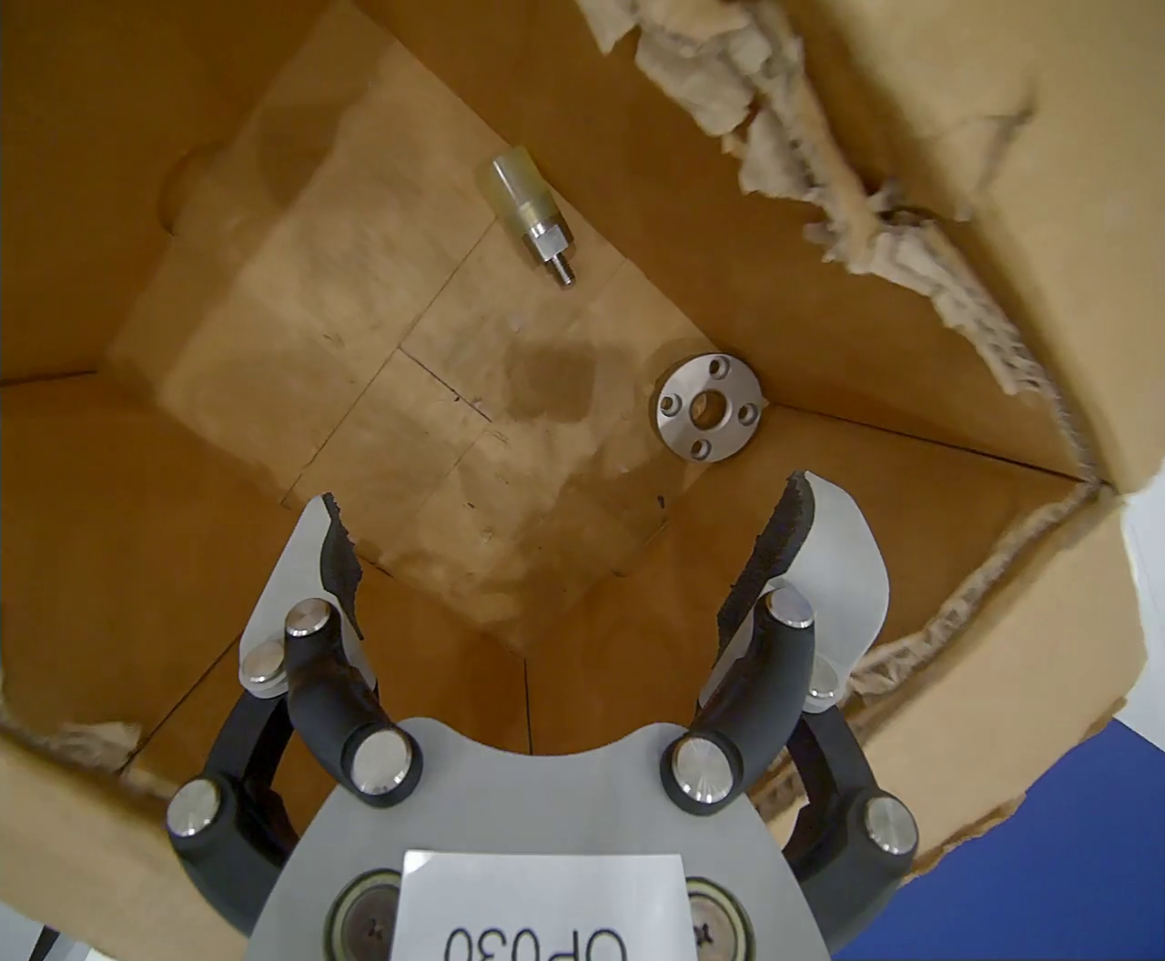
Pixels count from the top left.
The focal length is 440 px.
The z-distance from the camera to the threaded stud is 19.3 cm.
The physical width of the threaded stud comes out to 2.3 cm.
